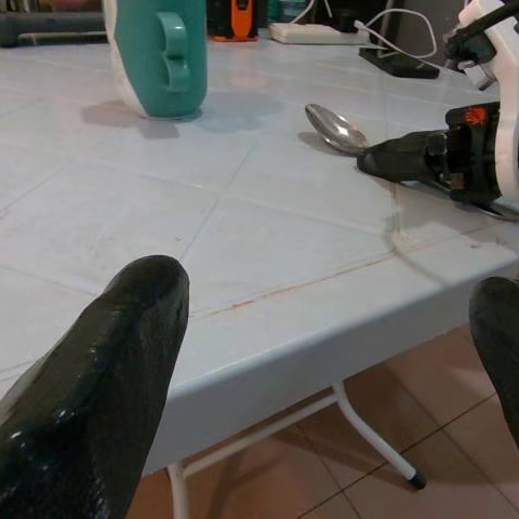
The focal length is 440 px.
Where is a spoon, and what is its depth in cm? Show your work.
Pixel: (335, 127)
Edges: (324, 141), (344, 118)
Size in the image = √((344 - 324)² + (141 - 118)²) = 30 px
Actual size ≈ 2.6 cm
Distance from the camera = focal length × actual size / size in the image = 440 × 2.6 / 30 = 38.1 cm
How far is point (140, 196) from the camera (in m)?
0.27
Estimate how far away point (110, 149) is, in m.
0.32
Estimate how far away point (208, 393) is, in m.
0.17
